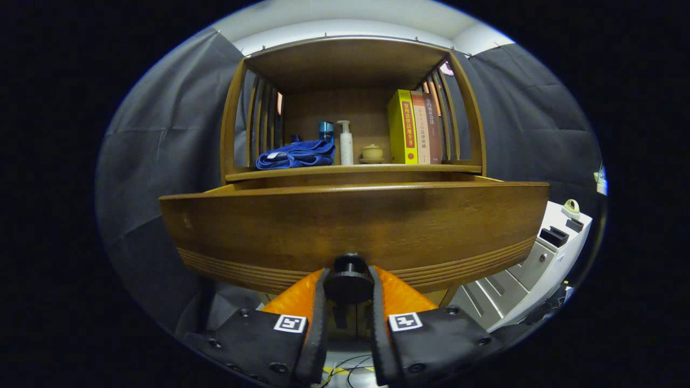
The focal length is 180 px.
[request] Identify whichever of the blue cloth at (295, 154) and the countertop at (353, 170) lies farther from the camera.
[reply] the blue cloth
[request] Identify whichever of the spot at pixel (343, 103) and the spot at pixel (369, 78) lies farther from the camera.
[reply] the spot at pixel (343, 103)
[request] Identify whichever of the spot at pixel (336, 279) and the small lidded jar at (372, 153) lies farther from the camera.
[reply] the small lidded jar at (372, 153)
